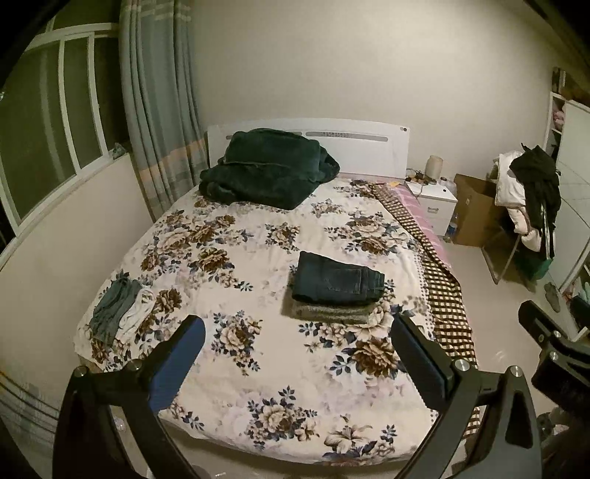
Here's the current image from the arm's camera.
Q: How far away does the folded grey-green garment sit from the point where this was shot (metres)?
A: 0.734
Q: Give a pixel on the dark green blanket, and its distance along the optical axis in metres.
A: 266,168, 1.382 meters
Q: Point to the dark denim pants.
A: 337,279
